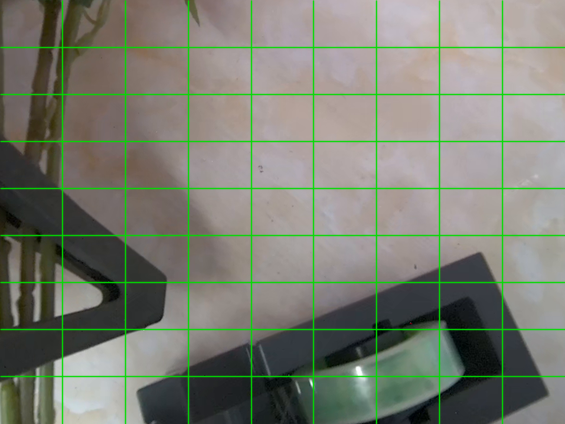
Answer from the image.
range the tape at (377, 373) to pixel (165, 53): 17.1 centimetres
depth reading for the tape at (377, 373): 10.5 centimetres
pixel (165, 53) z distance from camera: 20.1 centimetres
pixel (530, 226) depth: 20.5 centimetres
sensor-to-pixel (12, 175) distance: 9.1 centimetres
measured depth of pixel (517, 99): 22.6 centimetres
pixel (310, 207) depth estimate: 18.9 centimetres
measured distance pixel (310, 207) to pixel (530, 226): 10.8 centimetres
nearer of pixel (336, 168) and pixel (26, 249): pixel (26, 249)
